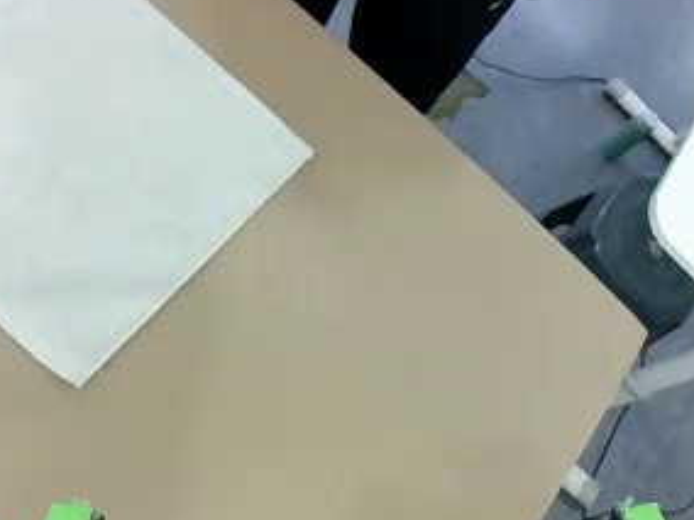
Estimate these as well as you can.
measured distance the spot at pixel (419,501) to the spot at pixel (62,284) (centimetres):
37.9
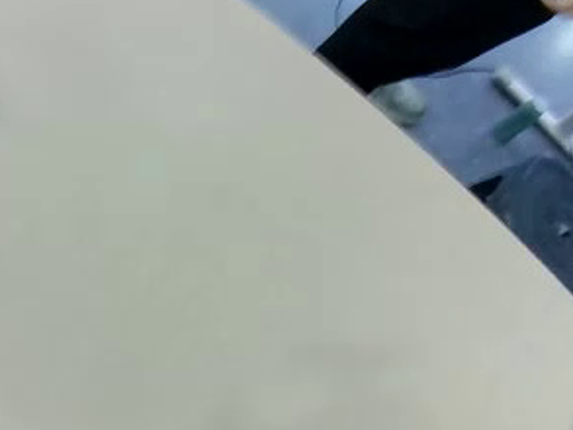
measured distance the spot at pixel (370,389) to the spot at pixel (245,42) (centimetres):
31.9
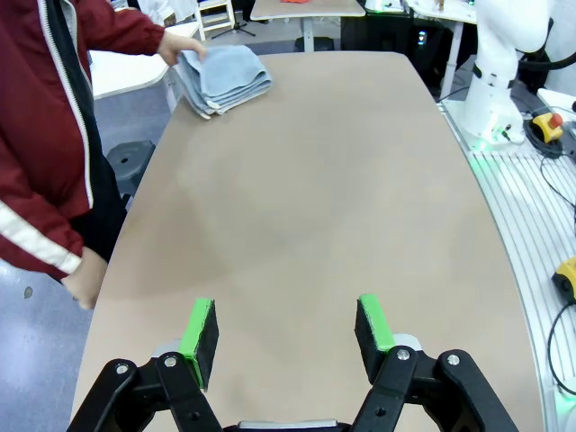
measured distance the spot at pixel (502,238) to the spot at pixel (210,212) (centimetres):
57.6
